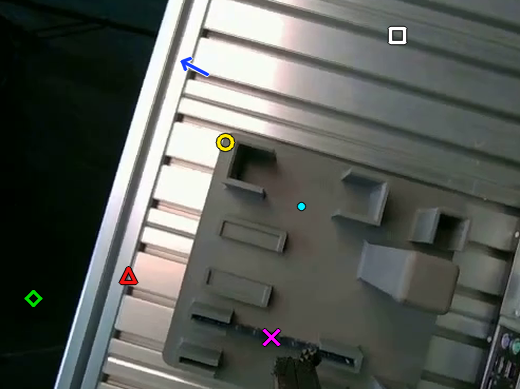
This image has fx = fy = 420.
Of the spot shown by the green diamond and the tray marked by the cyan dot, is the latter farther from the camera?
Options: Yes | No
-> No
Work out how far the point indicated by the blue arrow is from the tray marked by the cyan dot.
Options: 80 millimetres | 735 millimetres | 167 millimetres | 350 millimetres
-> 167 millimetres
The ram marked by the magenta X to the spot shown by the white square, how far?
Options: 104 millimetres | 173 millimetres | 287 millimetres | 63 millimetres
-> 287 millimetres
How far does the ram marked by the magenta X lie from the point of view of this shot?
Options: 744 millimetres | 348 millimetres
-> 348 millimetres
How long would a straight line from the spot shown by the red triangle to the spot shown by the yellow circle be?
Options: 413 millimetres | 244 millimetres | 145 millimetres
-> 145 millimetres
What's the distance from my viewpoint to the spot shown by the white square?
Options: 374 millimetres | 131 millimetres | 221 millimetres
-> 374 millimetres
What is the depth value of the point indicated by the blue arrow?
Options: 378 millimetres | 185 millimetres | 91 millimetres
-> 378 millimetres
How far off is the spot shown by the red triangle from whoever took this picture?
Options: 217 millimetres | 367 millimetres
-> 367 millimetres
